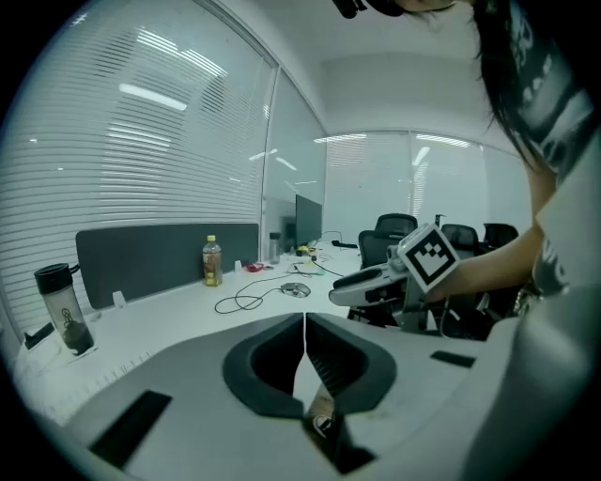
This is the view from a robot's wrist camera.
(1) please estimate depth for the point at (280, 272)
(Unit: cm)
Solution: 74
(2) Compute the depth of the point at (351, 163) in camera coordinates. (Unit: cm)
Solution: 174
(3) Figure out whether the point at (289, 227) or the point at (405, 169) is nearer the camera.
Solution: point at (289, 227)
